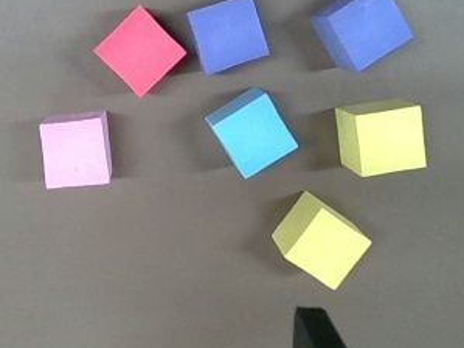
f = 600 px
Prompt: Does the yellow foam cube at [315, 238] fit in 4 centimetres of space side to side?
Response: no

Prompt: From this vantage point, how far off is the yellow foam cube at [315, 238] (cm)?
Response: around 57.4 centimetres

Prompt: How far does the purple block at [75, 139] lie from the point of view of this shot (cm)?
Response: around 55.9 centimetres

